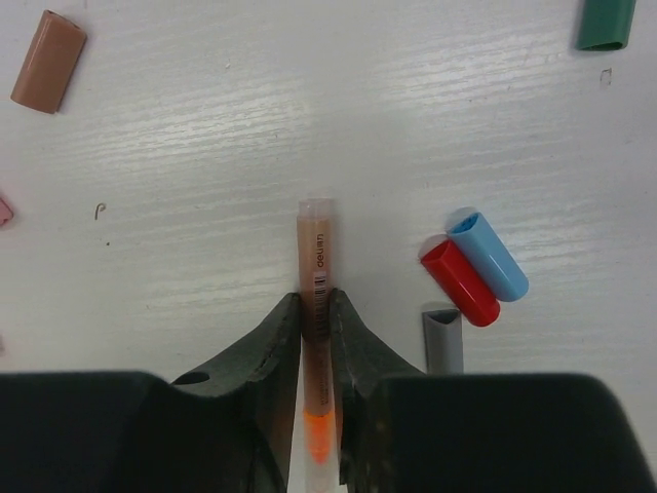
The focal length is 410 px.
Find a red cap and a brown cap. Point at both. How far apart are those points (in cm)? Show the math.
Red cap: pixel (448, 266), depth ≈ 13.5 cm
Brown cap: pixel (58, 41), depth ≈ 12.8 cm
Gap in the image plane ≈ 14.5 cm
Depth gap = 13.5 − 12.8 = 0.7 cm
Total distance = √(gap in the image plane² + depth gap²) = √(14.5² + 0.7²) = 14.5 cm
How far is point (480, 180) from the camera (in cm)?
13.4
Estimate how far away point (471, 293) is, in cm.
13.6
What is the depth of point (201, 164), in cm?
14.1
